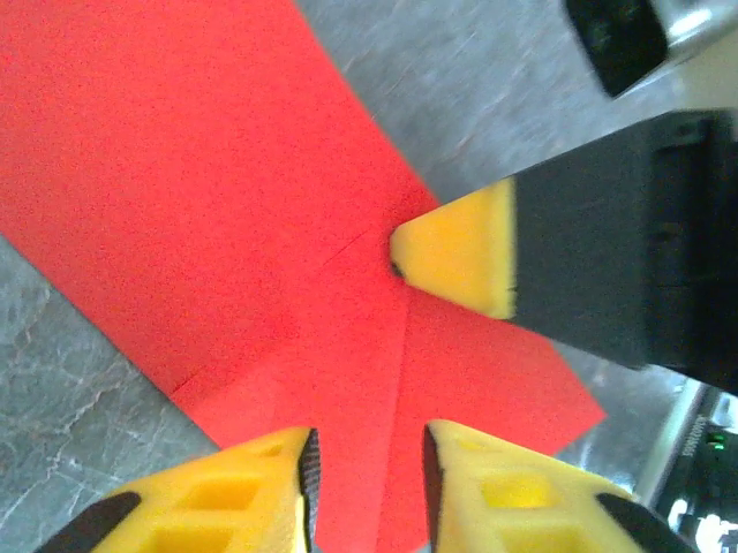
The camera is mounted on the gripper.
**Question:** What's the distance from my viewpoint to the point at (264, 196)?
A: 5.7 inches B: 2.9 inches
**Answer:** A

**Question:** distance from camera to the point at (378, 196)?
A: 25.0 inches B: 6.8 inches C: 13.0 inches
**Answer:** B

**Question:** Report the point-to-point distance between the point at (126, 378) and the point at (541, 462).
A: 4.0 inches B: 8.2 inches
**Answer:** A

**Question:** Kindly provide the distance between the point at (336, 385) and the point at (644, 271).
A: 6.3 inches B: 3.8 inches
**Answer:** B

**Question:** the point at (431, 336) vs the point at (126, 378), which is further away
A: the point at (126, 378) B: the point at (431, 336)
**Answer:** B

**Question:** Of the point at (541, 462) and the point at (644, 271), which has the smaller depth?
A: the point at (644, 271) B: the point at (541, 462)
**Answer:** B

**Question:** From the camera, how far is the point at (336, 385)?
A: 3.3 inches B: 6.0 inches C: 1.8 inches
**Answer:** B

